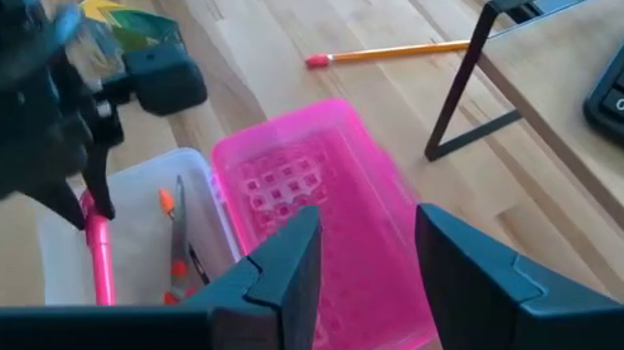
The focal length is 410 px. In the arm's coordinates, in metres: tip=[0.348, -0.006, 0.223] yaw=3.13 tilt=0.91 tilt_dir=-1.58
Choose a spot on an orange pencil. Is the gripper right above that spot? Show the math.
Orange pencil: at (318, 61)
Where the gripper would land: (350, 338)
Offset right in the picture ≈ -0.031 m
Offset up in the picture ≈ 0.270 m
Picture right, in the arm's axes = (cos(yaw), sin(yaw)) = (cos(3.13), sin(3.13)) = (-1.000, 0.012)
Picture up, in the arm's axes = (-sin(yaw), cos(yaw)) = (-0.012, -1.000)
Move = offset right · picture right + offset up · picture up = -0.031 · (-1.000, 0.012) + 0.270 · (-0.012, -1.000) = (0.028, -0.270) m
Goal = tip + move = (0.348, -0.006) + (0.028, -0.270) = (0.376, -0.276) m
Length of the move = √(0.028² + (-0.270)²) = 0.271 m
Lined up (within 0.02 m)? 0.271 ≥ 0.02, so no
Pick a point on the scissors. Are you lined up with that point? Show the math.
Scissors: at (185, 263)
Where the gripper would land: (350, 338)
Offset right in the picture ≈ -0.130 m
Offset up in the picture ≈ 0.052 m
Picture right, in the arm's axes = (cos(yaw), sin(yaw)) = (cos(3.13), sin(3.13)) = (-1.000, 0.012)
Picture up, in the arm's axes = (-sin(yaw), cos(yaw)) = (-0.012, -1.000)
Move = offset right · picture right + offset up · picture up = -0.130 · (-1.000, 0.012) + 0.052 · (-0.012, -1.000) = (0.129, -0.054) m
Goal = tip + move = (0.348, -0.006) + (0.129, -0.054) = (0.477, -0.060) m
Length of the move = √(0.129² + (-0.054)²) = 0.140 m
Lined up (within 0.02 m)? 0.140 ≥ 0.02, so no
